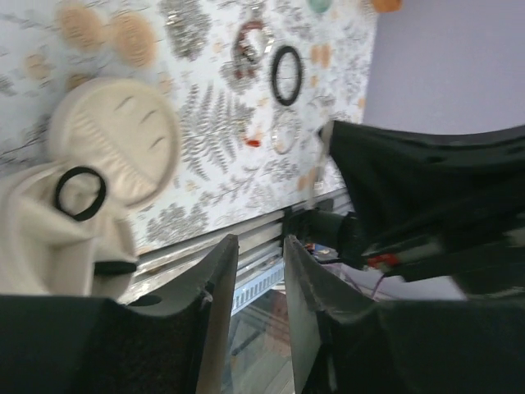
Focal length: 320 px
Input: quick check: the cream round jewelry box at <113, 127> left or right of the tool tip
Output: My answer: left.
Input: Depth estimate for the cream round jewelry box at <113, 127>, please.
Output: Looks like 23cm.
